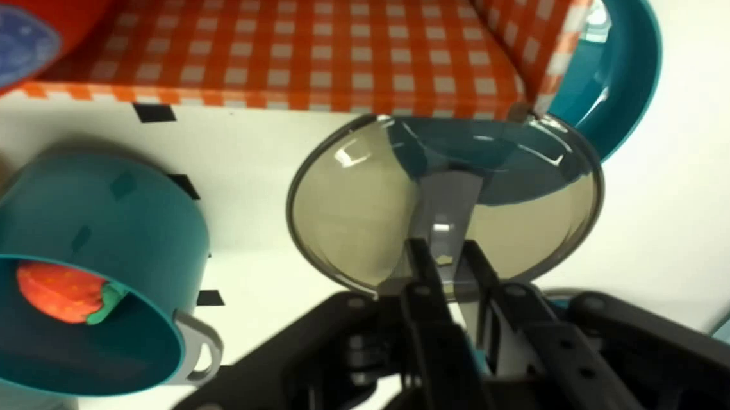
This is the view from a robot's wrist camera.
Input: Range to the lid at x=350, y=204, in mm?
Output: 162 millimetres
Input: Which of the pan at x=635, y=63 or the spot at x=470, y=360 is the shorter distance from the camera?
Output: The spot at x=470, y=360
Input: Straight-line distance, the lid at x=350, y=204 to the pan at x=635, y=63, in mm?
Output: 141 millimetres
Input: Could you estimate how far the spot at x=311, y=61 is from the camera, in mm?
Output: 130 millimetres
